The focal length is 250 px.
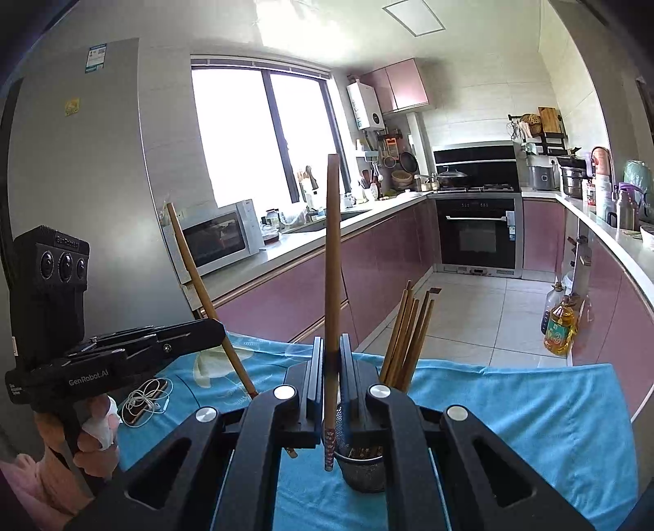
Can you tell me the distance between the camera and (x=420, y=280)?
2.167 metres

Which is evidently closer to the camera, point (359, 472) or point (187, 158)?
point (359, 472)

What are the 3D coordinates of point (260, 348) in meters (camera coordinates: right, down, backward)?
(-0.154, 0.148, -0.540)

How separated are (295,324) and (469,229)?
1.811 m

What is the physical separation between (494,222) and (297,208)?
165.8 centimetres

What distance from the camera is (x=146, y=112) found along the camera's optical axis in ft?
2.797

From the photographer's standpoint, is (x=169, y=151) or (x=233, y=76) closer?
(x=169, y=151)

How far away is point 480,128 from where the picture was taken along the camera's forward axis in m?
1.862

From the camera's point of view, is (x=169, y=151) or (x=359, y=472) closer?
(x=359, y=472)

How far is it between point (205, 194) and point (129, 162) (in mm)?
826

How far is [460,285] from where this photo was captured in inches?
80.22

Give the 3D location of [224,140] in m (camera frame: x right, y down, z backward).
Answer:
(-0.685, -0.940, -1.359)

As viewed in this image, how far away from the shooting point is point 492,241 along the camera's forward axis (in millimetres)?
1874

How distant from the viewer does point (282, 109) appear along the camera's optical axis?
1.691 metres

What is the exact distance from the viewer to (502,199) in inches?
64.94

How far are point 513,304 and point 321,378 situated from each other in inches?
80.29

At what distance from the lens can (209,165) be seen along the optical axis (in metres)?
1.309

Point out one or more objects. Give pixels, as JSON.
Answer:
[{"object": "blue tablecloth", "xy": [531, 409]}, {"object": "mesh holder", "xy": [362, 470]}, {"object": "earphone cable", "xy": [143, 398]}]
